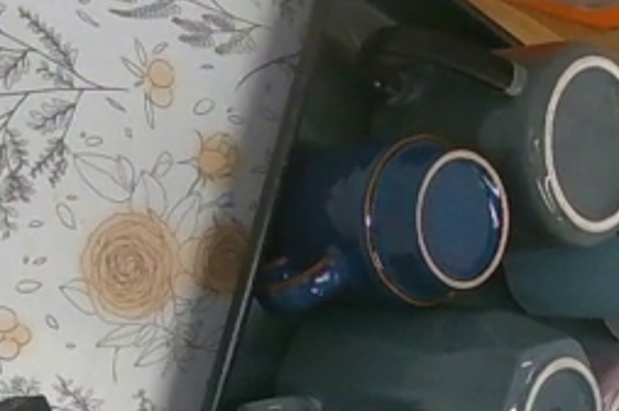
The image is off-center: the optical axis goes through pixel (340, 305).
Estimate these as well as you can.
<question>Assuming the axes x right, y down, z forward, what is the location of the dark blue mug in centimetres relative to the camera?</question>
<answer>(1.7, -2.9, 33.7)</answer>
